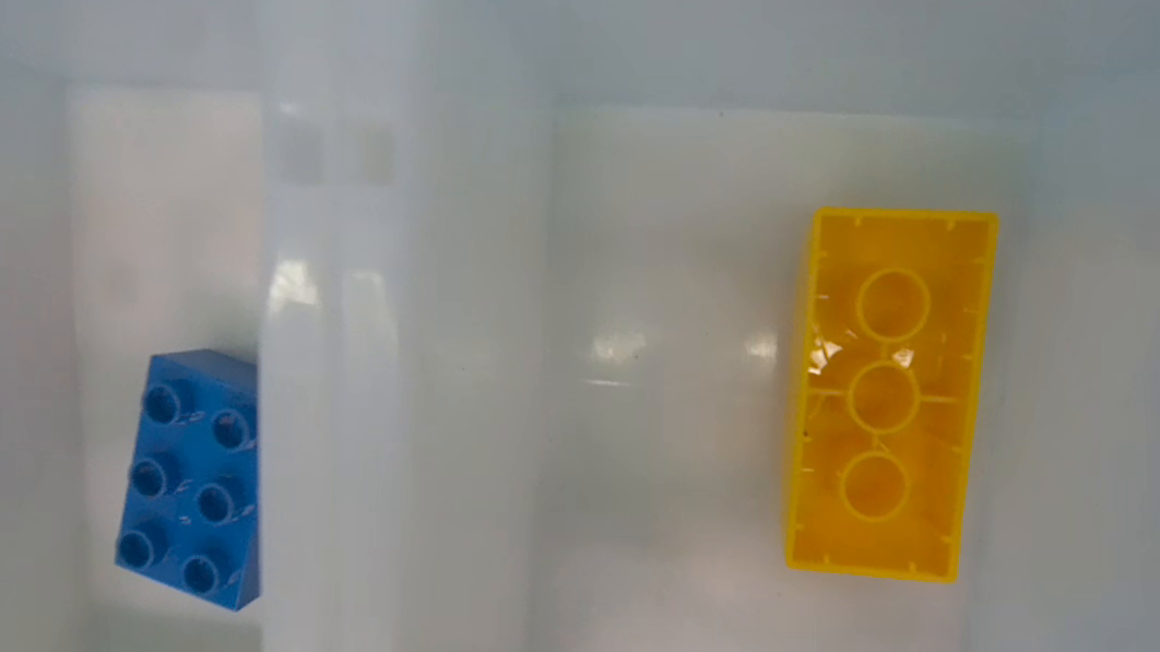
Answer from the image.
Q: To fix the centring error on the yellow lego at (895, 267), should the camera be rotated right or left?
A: right
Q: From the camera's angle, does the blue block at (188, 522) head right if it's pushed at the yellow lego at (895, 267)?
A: yes
